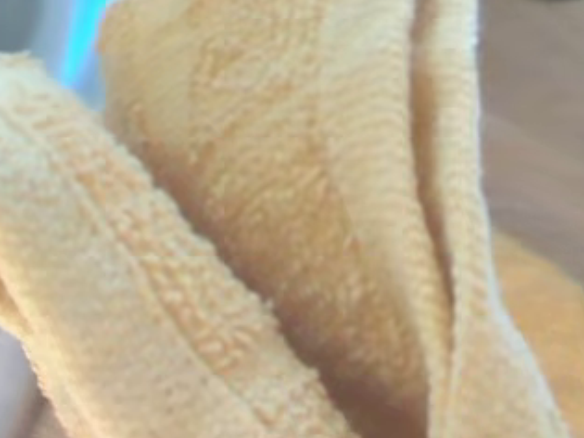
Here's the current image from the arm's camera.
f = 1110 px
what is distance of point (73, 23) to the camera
~0.308 meters.

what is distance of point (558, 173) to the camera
~0.370 meters.

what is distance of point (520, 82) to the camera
~0.367 meters.

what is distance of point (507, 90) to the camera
~0.365 meters.

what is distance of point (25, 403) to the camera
~0.300 meters.

